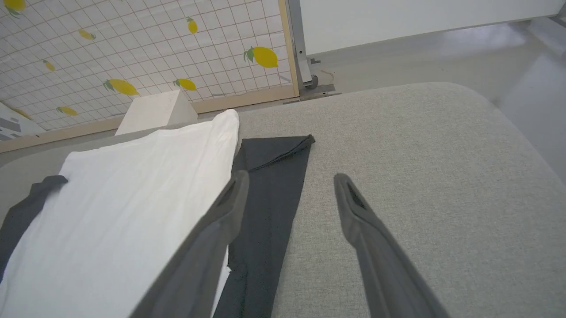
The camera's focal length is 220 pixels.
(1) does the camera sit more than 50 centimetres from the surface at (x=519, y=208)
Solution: No
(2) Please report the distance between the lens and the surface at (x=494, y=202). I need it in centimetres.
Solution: 22.5 centimetres
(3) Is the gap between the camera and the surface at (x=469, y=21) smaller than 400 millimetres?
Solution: No
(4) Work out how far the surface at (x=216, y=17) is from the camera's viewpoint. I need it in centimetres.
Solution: 67.7 centimetres
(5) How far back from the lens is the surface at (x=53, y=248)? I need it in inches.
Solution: 11.2 inches
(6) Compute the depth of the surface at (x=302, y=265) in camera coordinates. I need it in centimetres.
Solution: 22.0 centimetres
